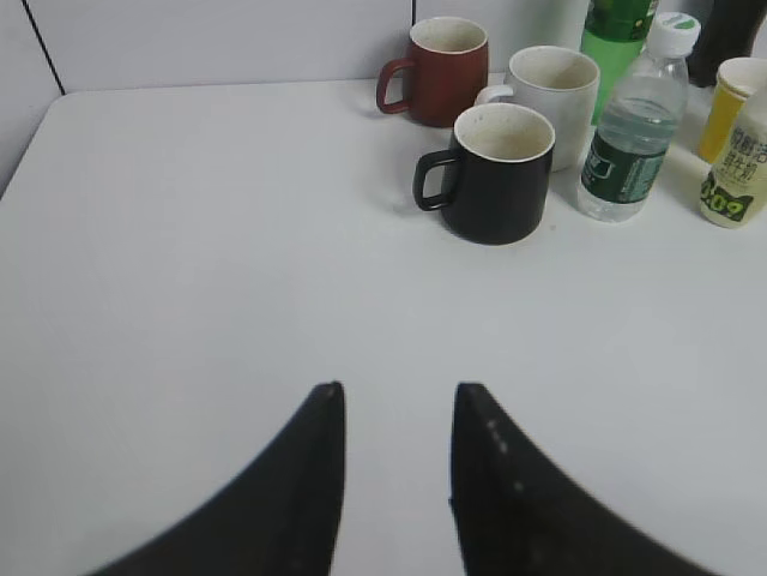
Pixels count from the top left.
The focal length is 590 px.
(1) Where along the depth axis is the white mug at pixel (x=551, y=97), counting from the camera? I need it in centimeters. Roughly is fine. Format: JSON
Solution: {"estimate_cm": 52}
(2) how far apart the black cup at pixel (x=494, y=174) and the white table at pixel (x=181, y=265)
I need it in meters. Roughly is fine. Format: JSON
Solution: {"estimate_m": 0.26}
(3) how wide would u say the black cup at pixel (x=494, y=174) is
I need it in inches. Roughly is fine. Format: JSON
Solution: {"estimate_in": 4}
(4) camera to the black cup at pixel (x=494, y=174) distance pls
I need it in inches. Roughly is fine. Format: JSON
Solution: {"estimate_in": 18}
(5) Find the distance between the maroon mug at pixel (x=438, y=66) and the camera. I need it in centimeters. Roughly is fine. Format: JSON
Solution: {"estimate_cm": 57}
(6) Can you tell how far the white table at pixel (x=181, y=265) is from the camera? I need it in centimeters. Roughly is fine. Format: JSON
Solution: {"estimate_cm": 48}
